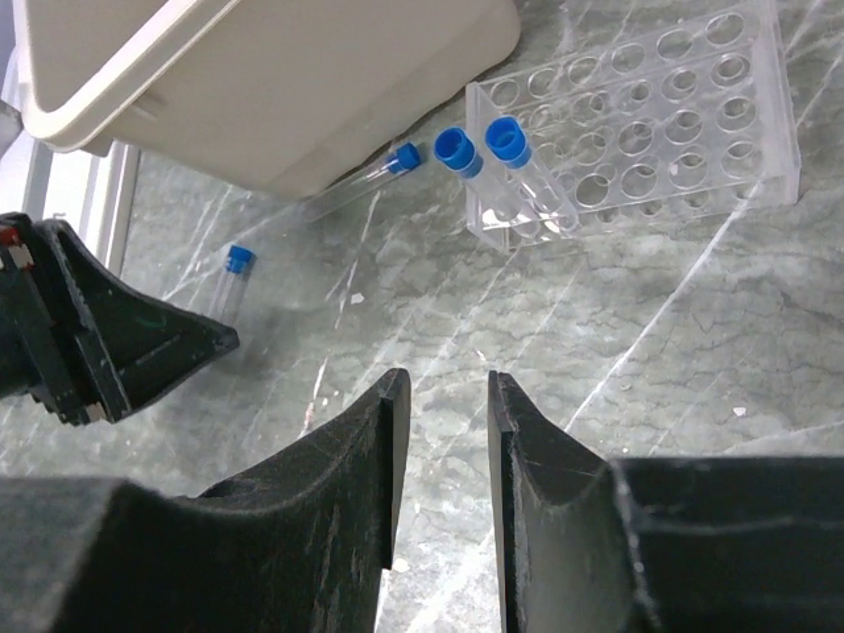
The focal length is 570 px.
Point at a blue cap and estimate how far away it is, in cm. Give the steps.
Location: (504, 137)
Endpoints: (495, 120), (520, 166)
Span in the image = sqrt((520 - 495)^2 + (166 - 120)^2) = 52 px
Physical span ≈ 1.8 cm
Distance from the camera = focal length * physical span / span in the image = 570 * 1.8 / 52 = 19.7 cm
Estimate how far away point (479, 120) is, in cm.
28.7
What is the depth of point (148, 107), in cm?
23.1
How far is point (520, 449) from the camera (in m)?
0.092
